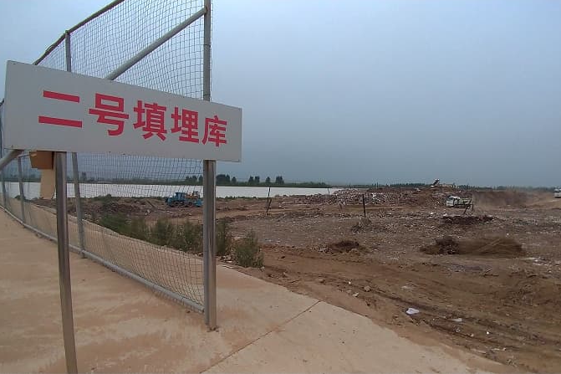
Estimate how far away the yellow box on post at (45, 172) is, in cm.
261.7
